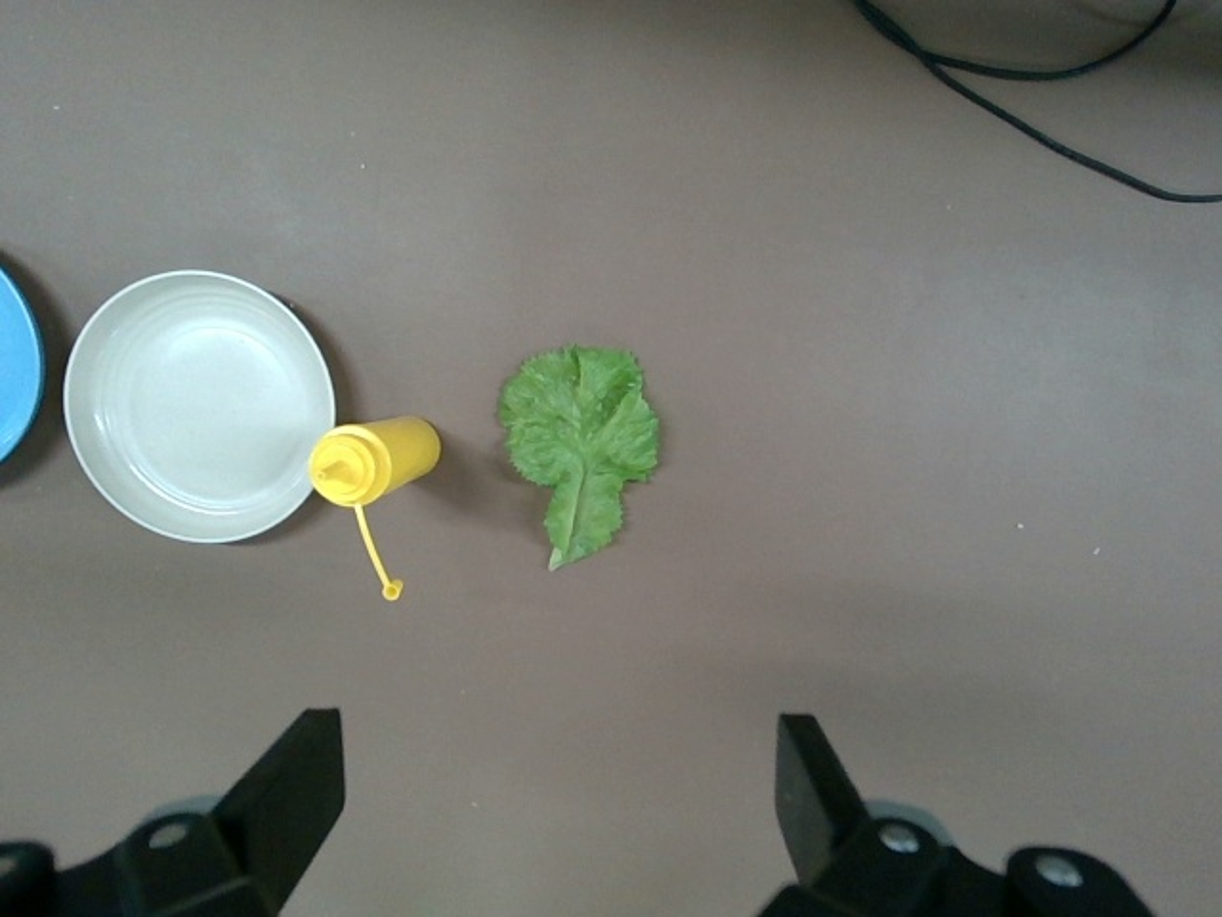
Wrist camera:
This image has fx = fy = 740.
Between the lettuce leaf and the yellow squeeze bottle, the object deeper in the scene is the lettuce leaf.
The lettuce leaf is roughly 11.0 cm across.
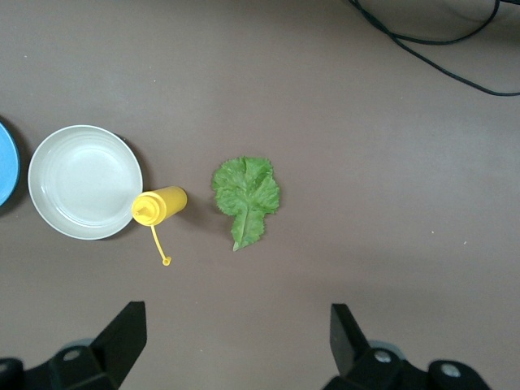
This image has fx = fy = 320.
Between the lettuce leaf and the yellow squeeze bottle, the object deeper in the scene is the lettuce leaf.
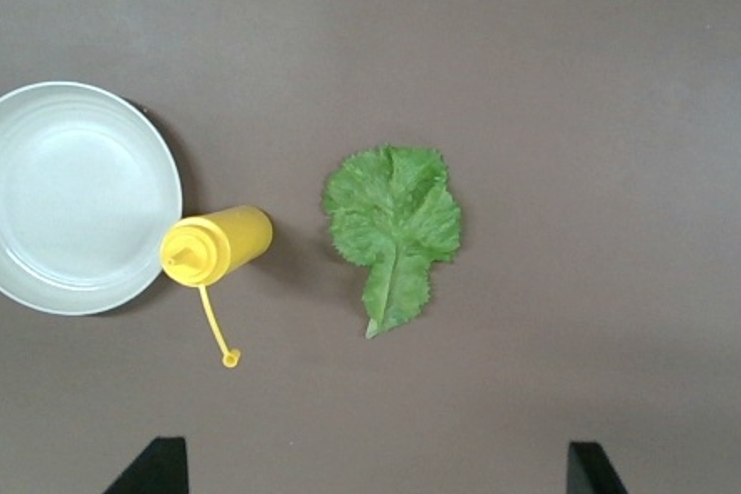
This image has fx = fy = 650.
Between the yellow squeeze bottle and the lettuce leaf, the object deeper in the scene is the lettuce leaf.
